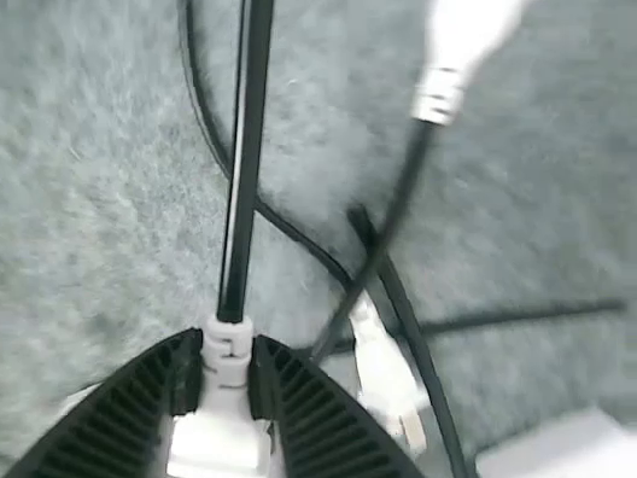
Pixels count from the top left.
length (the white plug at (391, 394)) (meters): 0.044
